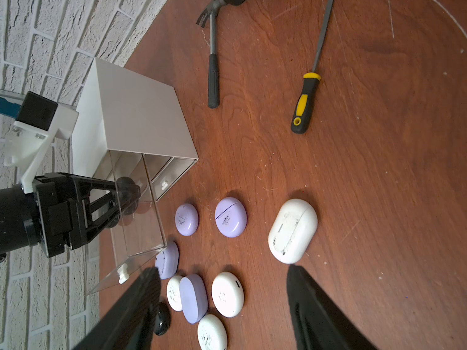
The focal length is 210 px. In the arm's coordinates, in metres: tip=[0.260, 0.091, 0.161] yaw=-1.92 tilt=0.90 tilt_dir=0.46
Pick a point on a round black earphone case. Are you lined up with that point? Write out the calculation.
Round black earphone case: pixel (129, 184)
Going straight down, the gripper lands at: (329, 229)
Gap right in the picture ≈ -0.206 m
Gap up in the picture ≈ 0.041 m
Picture right, in the arm's axes = (cos(yaw), sin(yaw)) = (cos(-1.92), sin(-1.92)) = (-0.342, -0.940)
Picture up, in the arm's axes = (-sin(yaw), cos(yaw)) = (0.940, -0.342)
Move = gap right · picture right + gap up · picture up = -0.206 · (-0.342, -0.940) + 0.041 · (0.940, -0.342) = (0.109, 0.180) m
Target = tip + move = (0.260, 0.091) + (0.109, 0.180) = (0.369, 0.271) m
Length of the move = √(0.109² + 0.180²) = 0.210 m
Lined up (within 0.02 m)? 0.210 ≥ 0.02, so no
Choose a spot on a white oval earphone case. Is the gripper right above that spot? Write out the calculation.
White oval earphone case: pixel (292, 230)
Going straight down, the gripper lands at: (329, 229)
Gap right in the picture ≈ -0.028 m
Gap up in the picture ≈ -0.002 m
Picture right, in the arm's axes = (cos(yaw), sin(yaw)) = (cos(-1.92), sin(-1.92)) = (-0.342, -0.940)
Picture up, in the arm's axes = (-sin(yaw), cos(yaw)) = (0.940, -0.342)
Move = gap right · picture right + gap up · picture up = -0.028 · (-0.342, -0.940) + (-0.002) · (0.940, -0.342) = (0.008, 0.027) m
Target = tip + move = (0.260, 0.091) + (0.008, 0.027) = (0.268, 0.118) m
Length of the move = √(0.008² + 0.027²) = 0.028 m
Lined up (within 0.02 m)? 0.028 ≥ 0.02, so no
